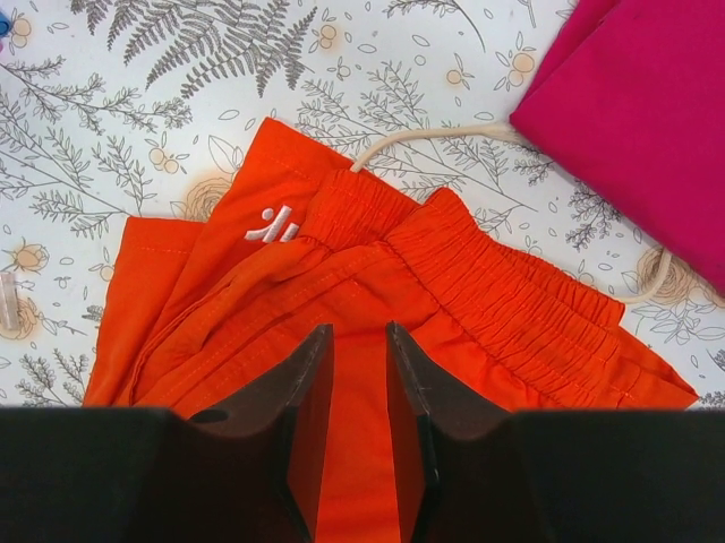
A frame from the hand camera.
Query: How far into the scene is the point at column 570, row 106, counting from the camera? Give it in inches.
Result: Approx. 9.7 inches.
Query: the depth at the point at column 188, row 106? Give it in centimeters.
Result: Approx. 26.2 centimeters.
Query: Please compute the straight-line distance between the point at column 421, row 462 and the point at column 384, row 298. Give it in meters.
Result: Approx. 0.176 meters.
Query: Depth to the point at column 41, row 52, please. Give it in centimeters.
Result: Approx. 25.8 centimeters.
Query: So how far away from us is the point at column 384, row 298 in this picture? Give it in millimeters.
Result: Approx. 237 millimeters.
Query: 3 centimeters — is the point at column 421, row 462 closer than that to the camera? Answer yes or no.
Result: No.
